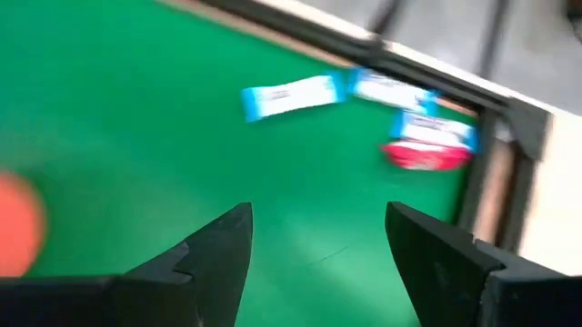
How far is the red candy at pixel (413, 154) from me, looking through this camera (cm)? It's about 31.1 cm away.
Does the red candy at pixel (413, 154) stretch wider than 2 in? Nope
